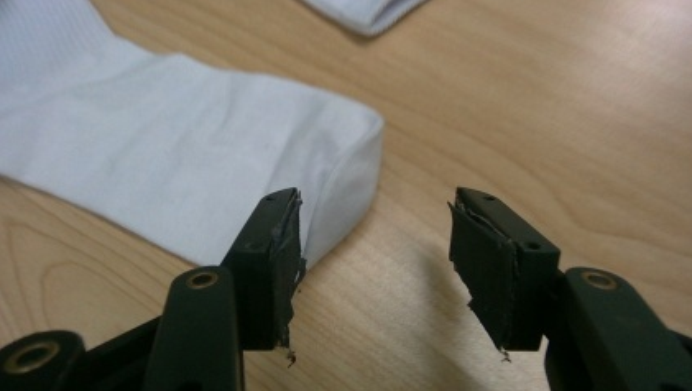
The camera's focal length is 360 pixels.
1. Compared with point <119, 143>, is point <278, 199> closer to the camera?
Yes
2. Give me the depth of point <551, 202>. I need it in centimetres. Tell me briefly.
Close to 13.0 cm.
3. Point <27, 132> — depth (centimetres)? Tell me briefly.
Point <27, 132> sits about 15.2 cm away.
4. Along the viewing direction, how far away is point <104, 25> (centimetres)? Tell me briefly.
I'd estimate 18.8 cm.
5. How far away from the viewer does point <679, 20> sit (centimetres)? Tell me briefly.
Its depth is about 16.9 cm.
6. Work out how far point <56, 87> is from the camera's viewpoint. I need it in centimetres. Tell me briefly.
Around 16.5 cm.
